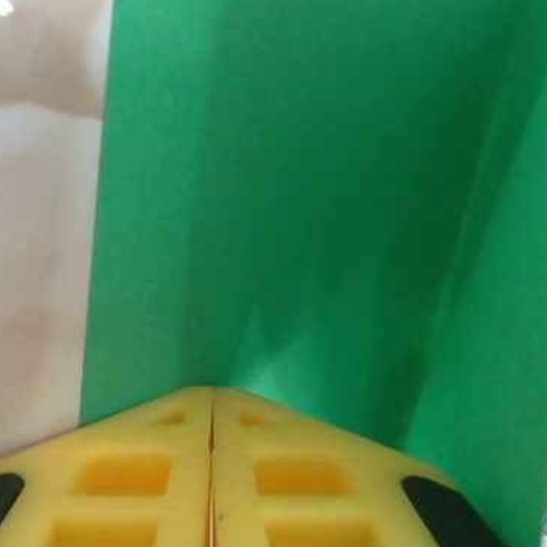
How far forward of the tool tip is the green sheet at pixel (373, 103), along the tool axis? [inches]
0.8 in
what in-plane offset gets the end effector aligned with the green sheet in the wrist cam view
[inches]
1.0 in right; 1.8 in up
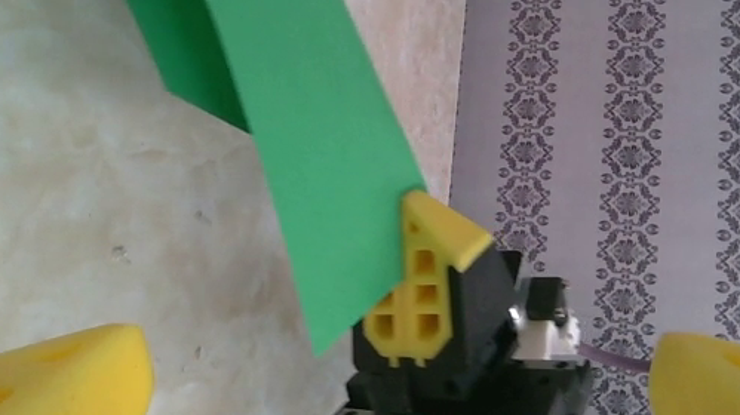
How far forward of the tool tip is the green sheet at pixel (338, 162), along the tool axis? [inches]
4.3 in
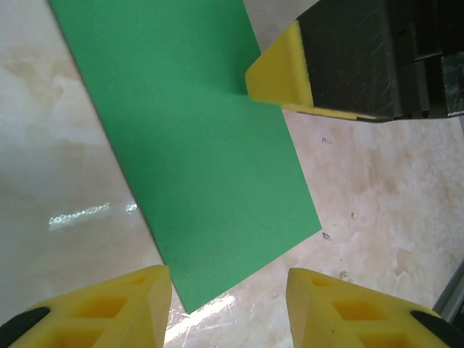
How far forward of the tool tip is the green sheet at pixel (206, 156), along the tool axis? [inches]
3.1 in
